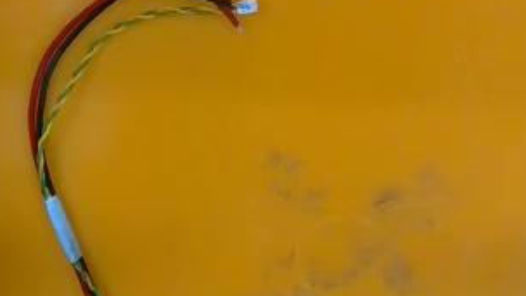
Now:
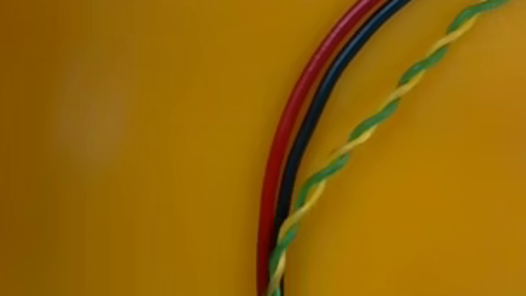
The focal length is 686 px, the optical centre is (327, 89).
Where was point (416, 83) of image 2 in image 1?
[81, 77]
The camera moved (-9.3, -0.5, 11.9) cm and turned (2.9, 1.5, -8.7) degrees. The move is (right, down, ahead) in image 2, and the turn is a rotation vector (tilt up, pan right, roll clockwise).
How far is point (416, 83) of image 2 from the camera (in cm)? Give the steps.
In image 1: (81, 77)
Lens distortion: small
Corrected for the turn = (81, 77) rotated by (-2.9, -1.5, 8.7) degrees = (63, 73)
Parallax in x = 63 - 416 = -353 px
Pixels from centre = 63 - 327 = -264 px
Depth = (focal length * move right - pixels from centre * move ahead) / parallax = (686 * (-9.3) - (-264) * 11.9) / (-353) = (-6379.8 - (-3141.6)) / (-353) = -3238.2 / (-353) = 9.2 cm
